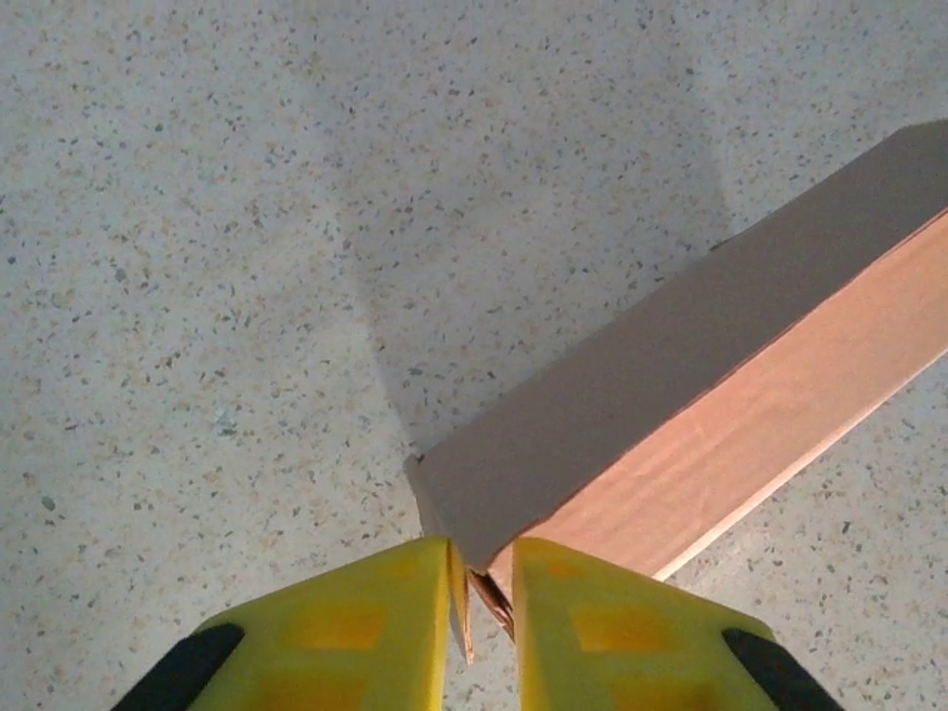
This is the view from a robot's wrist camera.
Straight-line distance, gripper fingertips to the paper box near x=711, y=400? Use cm. Leave out the unit. -> 5.9
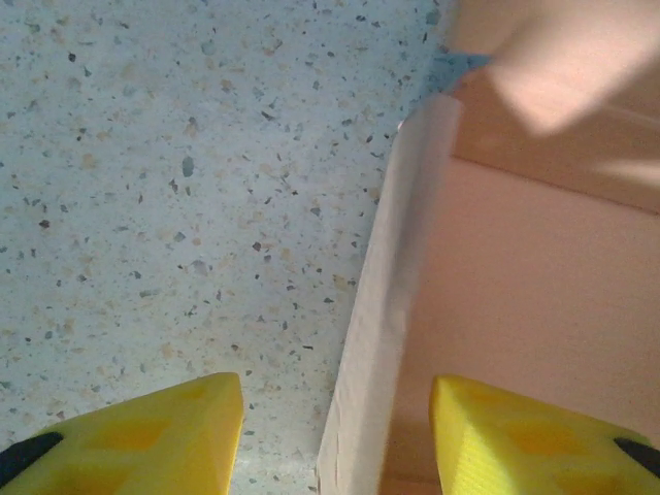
Straight-line distance, gripper fingertips to the paper box near x=516, y=288? Use cm. Leave out the unit. -> 7.1
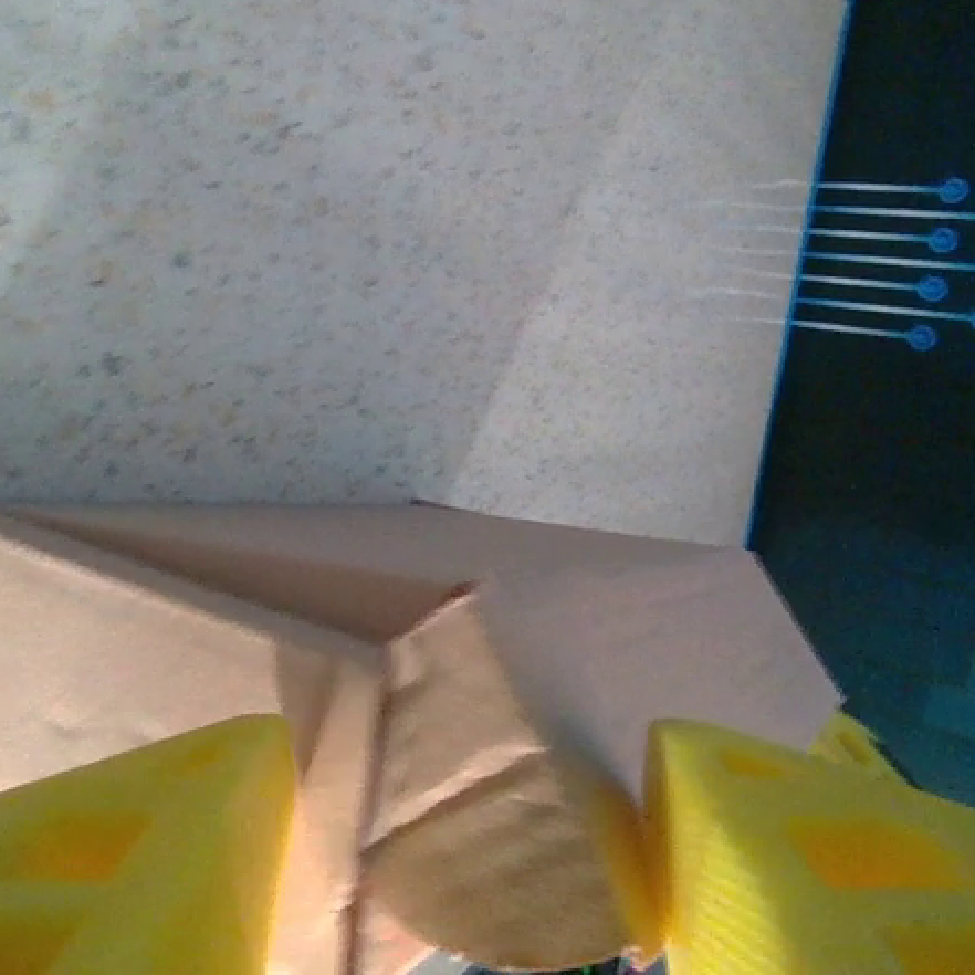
Straight-line distance, gripper fingertips to the paper box near x=144, y=633? Use cm. Leave out the unit. -> 4.6
